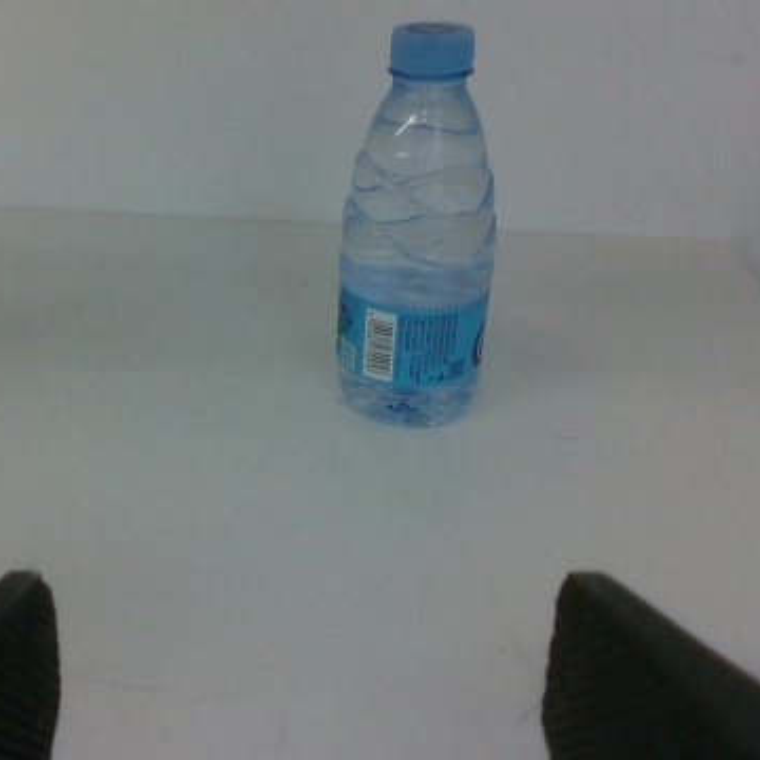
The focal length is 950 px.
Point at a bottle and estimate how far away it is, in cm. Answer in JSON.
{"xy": [419, 220], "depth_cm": 37.4}
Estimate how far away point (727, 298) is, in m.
0.544
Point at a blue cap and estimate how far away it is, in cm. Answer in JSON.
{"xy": [429, 45], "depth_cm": 34.7}
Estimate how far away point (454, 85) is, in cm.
35.8
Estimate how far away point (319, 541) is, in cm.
35.8
